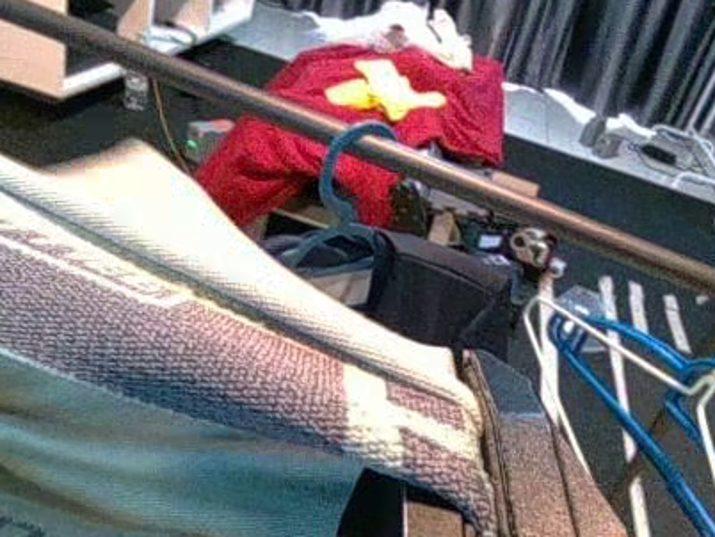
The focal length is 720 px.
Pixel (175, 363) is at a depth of 7.5 cm.
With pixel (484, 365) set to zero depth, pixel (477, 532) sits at -2.6 cm.
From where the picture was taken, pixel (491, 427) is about 8.0 cm away.
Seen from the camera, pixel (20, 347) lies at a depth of 7.7 cm.
